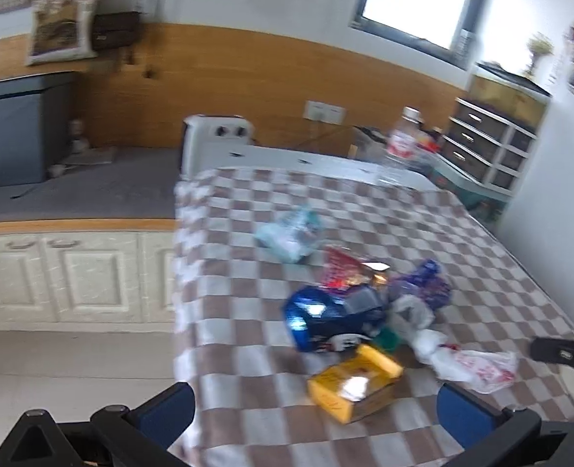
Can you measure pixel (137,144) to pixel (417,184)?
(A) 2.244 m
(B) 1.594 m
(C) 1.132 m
(C) 1.132 m
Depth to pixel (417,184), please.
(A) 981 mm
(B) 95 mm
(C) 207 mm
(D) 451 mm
(A) 981 mm
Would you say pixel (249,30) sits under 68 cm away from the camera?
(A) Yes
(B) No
(B) No
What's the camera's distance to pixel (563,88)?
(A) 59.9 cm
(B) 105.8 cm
(B) 105.8 cm
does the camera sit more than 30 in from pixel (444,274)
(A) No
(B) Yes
(A) No
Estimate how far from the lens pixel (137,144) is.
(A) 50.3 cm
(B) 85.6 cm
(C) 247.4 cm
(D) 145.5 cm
(D) 145.5 cm
